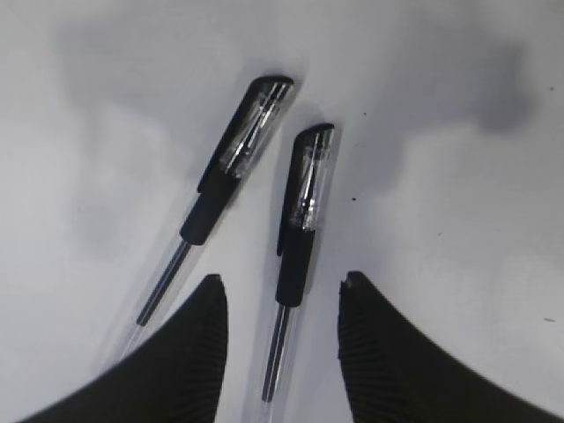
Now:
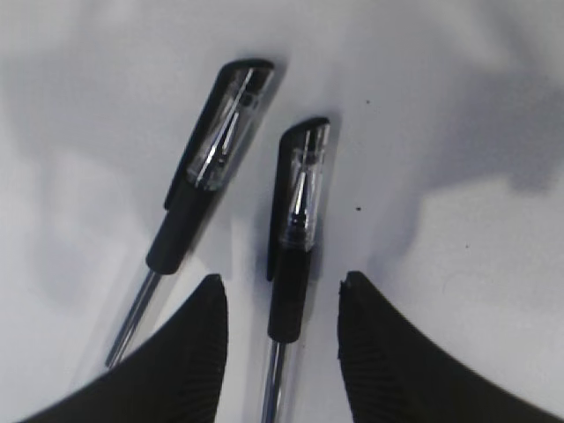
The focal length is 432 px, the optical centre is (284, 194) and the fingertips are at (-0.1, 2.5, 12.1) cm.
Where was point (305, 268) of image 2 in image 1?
[309, 244]
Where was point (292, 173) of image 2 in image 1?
[303, 166]
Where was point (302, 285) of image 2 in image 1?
[306, 259]
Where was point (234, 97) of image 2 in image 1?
[261, 104]
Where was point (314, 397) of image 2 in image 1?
[310, 360]
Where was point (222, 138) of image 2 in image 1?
[249, 136]
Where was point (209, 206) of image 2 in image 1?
[235, 190]
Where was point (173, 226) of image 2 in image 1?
[203, 205]
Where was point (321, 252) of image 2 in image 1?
[322, 232]
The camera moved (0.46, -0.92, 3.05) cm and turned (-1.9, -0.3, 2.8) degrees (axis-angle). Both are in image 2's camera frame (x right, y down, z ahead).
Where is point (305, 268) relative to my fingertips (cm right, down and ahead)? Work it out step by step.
In image 1: (309, 244)
Lens distortion: small
Without the rotation = (309, 244) rotated by (1.9, 0.3, -2.8) degrees = (313, 228)
Disparity in y = 228 - 268 = -40 px
Pixels from centre = 228 - 194 = 34 px
Depth = (focal length * move down - pixels from centre * move ahead) / disparity = (432 * (-0.92) - 34 * 3.05) / (-40) = (-397.44 - 103.7) / (-40) = -501.14 / (-40) = 12.5 cm
Right of the camera = (x - centre x) * depth / focal length = (305 - 284) * 12.5 / 432 = 0.6 cm
Down from the camera = (y - centre y) * depth / focal length = (268 - 194) * 12.5 / 432 = 2.1 cm
From the fingertips = (right, down, depth) - fingertips = (0.6, 2.1, 12.5) - (-0.1, 2.5, 12.1) = (0.7, -0.4, 0.4) cm
Would the fingertips close on that exact spot? maybe
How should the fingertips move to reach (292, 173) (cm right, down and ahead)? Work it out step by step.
In image 1: (303, 166)
Lens distortion: small
Without the rotation = (303, 166) rotated by (1.9, 0.3, -2.8) degrees = (304, 151)
Disparity in y = 151 - 173 = -22 px
Pixels from centre = 151 - 194 = -43 px
Depth = (focal length * move down - pixels from centre * move ahead) / disparity = (432 * (-0.92) - (-43) * 3.05) / (-22) = (-397.44 - (-131.15)) / (-22) = -266.29 / (-22) = 12.1 cm
Right of the camera = (x - centre x) * depth / focal length = (292 - 284) * 12.1 / 432 = 0.2 cm
Down from the camera = (y - centre y) * depth / focal length = (173 - 194) * 12.1 / 432 = -0.6 cm
From the fingertips = (right, down, depth) - fingertips = (0.2, -0.6, 12.1) - (-0.1, 2.5, 12.1) = (0.3, -3.1, 0.0) cm
Would the fingertips close on that exact spot? no
